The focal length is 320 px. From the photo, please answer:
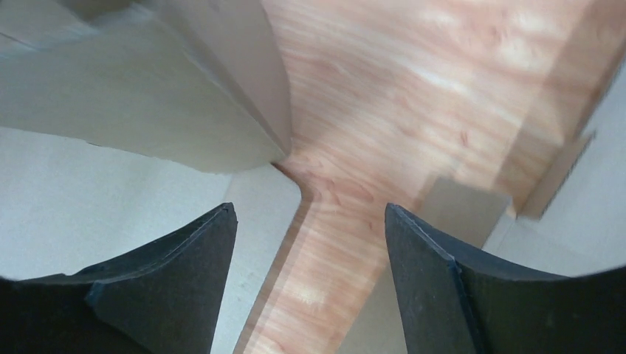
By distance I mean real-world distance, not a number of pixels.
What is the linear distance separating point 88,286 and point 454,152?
0.22m

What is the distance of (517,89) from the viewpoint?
22.0cm

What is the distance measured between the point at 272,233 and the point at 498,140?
6.88 inches

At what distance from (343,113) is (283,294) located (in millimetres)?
140

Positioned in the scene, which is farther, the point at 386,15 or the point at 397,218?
the point at 386,15

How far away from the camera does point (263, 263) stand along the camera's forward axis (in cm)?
23.5

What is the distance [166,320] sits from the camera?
0.07 m

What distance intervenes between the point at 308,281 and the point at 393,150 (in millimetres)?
114

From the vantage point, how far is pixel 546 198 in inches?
6.73

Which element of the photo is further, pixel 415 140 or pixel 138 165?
pixel 138 165

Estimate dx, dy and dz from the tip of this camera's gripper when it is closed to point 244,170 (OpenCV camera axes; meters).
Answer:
(-0.043, -0.021, 0.088)

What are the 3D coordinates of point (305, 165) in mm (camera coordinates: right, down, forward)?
(-3, -7, 235)

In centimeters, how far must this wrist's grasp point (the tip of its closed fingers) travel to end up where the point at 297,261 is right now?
9.5

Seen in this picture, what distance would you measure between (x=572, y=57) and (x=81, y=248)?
39.2 cm

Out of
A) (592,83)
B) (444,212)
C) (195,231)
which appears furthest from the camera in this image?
(592,83)

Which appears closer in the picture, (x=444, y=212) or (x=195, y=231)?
(x=195, y=231)

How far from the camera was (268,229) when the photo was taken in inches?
9.29

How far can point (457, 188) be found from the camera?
18.8 centimetres

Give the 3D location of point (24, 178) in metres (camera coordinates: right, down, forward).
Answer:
(-0.236, 0.003, 0.259)

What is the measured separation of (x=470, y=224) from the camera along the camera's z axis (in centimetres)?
16.6

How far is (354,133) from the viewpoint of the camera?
23.2 cm

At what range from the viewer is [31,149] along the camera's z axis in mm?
259

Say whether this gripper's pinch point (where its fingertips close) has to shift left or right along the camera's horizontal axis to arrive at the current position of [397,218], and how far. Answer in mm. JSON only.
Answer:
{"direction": "right", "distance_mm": 39}

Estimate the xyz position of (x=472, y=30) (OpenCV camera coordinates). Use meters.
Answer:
(0.117, -0.104, 0.225)

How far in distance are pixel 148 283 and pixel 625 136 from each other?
0.29 metres

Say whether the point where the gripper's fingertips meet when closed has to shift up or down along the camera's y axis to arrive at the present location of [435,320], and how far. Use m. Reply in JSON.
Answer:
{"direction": "down", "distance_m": 0.019}

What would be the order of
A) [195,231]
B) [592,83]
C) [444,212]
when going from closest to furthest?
[195,231] < [444,212] < [592,83]
